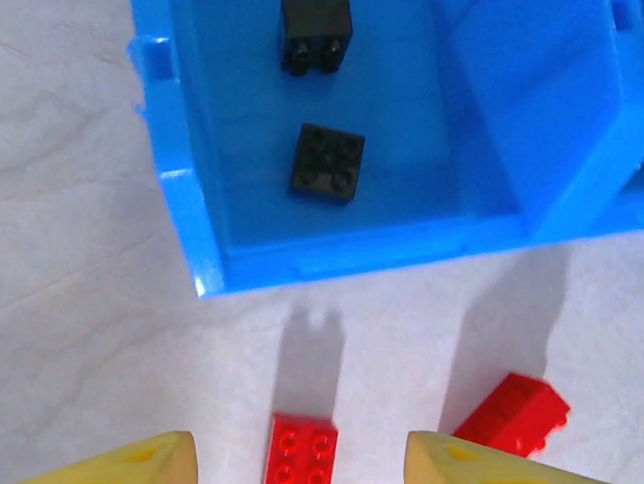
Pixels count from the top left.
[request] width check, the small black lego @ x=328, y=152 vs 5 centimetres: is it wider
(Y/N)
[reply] N
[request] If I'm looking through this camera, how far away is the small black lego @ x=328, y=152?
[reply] approx. 22.3 centimetres
